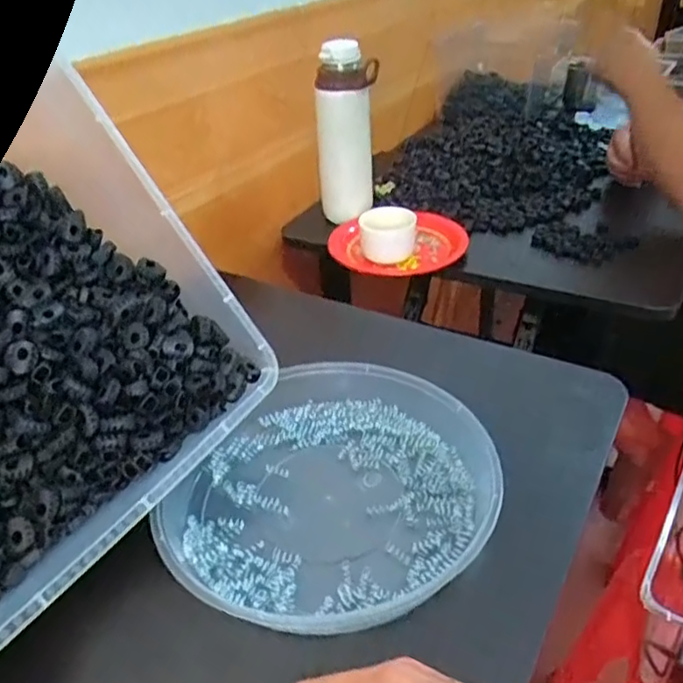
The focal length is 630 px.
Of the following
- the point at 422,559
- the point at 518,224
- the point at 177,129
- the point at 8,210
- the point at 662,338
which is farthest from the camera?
the point at 662,338

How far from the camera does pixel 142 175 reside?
0.442 metres

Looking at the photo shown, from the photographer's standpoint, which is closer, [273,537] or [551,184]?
[273,537]

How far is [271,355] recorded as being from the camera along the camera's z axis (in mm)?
478

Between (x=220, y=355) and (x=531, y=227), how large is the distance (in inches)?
20.05

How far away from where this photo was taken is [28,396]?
0.409 meters

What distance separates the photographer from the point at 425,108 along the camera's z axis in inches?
47.03

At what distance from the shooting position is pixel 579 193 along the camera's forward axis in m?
0.881

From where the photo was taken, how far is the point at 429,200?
0.838 meters

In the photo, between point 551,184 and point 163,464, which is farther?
point 551,184

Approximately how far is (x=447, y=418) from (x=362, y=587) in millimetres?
155

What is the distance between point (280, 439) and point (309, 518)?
83 mm

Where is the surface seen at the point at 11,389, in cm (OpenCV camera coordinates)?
(-21.5, 3.1, 40.7)

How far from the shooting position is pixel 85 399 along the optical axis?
16.21 inches

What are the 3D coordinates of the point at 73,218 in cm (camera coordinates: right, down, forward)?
(-20.2, -9.3, 47.3)

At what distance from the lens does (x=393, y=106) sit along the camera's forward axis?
1.226m

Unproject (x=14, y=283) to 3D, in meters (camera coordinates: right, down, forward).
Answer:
(-0.234, -0.042, 0.448)

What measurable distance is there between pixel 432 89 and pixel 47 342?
92.3 centimetres

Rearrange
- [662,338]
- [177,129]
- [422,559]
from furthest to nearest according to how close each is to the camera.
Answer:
[662,338]
[177,129]
[422,559]

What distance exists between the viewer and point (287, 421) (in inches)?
20.47

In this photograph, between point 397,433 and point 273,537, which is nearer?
point 273,537

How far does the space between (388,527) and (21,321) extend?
28.8cm

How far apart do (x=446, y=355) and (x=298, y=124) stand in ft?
1.273
